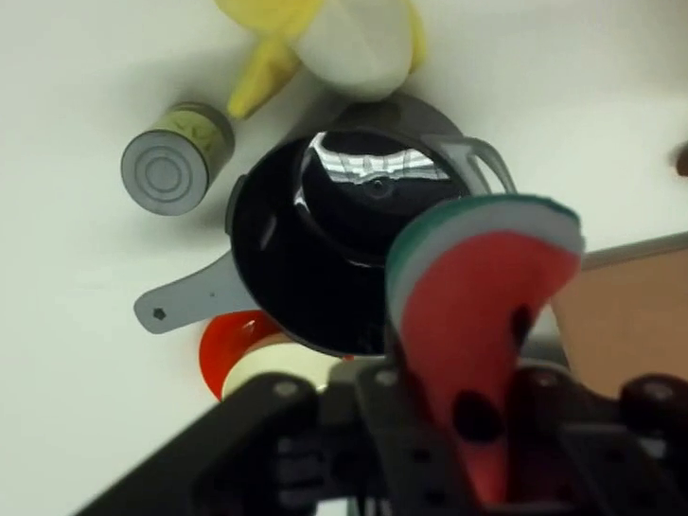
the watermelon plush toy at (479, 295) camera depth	14cm
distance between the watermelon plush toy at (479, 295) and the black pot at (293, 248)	23cm
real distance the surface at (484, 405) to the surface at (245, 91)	25cm
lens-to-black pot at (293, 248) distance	37cm
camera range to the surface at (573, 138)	37cm
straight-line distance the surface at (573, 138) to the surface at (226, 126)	18cm
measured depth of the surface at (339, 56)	31cm
